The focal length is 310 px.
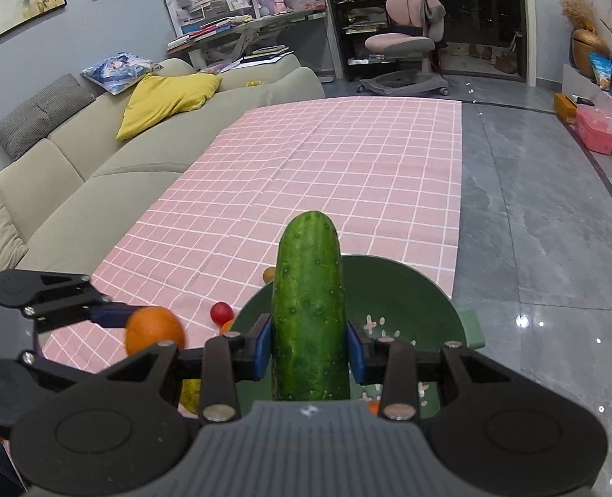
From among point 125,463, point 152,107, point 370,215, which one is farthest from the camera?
point 152,107

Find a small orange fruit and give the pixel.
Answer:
(374, 408)

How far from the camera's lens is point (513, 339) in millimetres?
629

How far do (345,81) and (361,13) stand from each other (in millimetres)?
671

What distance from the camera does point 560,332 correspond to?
584mm

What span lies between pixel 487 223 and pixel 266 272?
2.851 ft

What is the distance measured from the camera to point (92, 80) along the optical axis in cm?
110.1

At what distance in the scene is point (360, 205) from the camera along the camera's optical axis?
46.9cm

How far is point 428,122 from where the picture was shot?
0.633 metres

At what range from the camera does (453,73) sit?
219.3 centimetres

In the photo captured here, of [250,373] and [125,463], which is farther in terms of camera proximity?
[250,373]

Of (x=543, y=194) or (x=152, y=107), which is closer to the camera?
(x=543, y=194)

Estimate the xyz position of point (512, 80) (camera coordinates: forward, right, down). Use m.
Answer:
(1.956, 1.824, -1.498)

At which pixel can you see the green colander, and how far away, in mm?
(401, 299), 276 mm

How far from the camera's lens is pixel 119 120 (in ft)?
3.828

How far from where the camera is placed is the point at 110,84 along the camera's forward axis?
1102 mm

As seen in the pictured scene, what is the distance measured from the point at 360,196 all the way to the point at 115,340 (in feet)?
1.465

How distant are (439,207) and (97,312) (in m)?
0.438

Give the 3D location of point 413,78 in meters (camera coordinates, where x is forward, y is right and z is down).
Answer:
(1.901, 0.782, -1.250)
